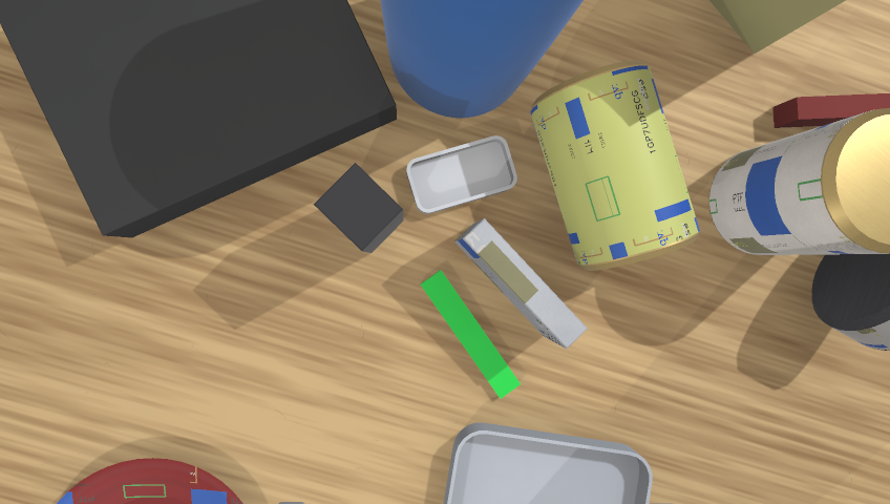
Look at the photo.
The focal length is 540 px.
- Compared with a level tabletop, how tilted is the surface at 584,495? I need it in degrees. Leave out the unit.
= 0
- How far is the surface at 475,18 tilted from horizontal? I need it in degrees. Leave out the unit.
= 90
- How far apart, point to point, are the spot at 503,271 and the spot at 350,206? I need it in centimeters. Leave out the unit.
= 9.7
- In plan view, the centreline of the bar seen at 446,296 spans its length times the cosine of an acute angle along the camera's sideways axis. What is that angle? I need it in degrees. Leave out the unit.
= 55
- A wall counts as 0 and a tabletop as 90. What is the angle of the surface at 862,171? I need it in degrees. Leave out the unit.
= 90
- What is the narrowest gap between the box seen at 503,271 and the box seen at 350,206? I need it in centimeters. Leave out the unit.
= 3.7
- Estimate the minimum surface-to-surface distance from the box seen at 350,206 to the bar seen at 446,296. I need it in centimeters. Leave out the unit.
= 3.7
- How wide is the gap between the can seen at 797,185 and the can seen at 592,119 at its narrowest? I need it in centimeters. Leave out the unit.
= 3.4
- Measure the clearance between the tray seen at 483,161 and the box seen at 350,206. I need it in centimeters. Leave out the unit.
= 1.3
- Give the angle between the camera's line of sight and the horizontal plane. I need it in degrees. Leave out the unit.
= 86
